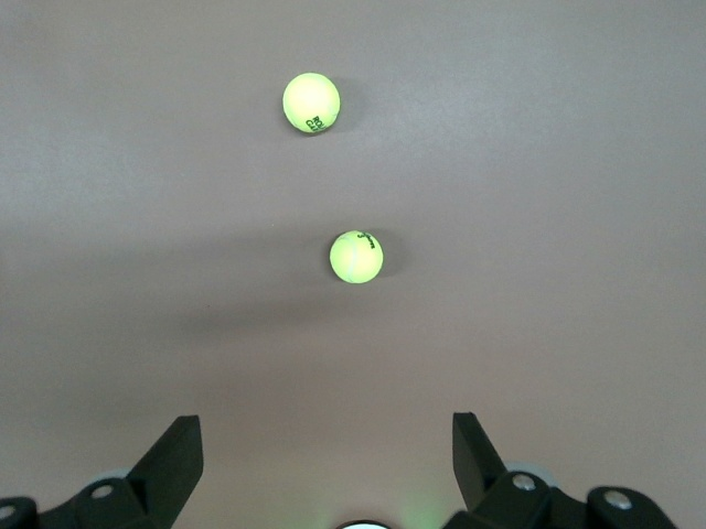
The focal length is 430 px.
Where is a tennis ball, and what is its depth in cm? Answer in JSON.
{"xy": [310, 99], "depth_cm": 47.7}
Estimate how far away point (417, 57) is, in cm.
52.1
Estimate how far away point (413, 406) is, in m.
0.63
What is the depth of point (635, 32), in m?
0.51
